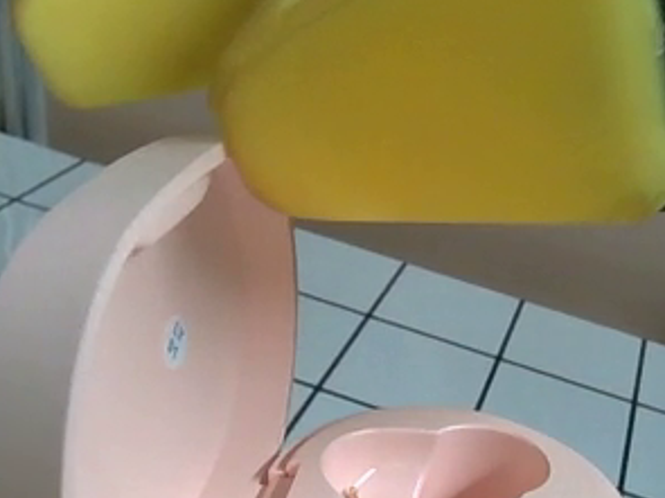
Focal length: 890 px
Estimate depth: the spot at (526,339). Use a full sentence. The camera's distance to the spot at (526,339) comes out to 65.7 centimetres.
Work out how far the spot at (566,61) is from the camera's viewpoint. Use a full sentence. The picture puts the spot at (566,61) at a depth of 7.0 centimetres.
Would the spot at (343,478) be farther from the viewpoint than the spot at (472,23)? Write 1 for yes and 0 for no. 1
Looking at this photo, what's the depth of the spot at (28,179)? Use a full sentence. The depth of the spot at (28,179) is 76.6 centimetres.
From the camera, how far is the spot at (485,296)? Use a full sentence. The spot at (485,296) appears at a camera distance of 70.6 centimetres.
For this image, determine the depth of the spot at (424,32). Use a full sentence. From the viewpoint of this photo, the spot at (424,32) is 7.1 centimetres away.
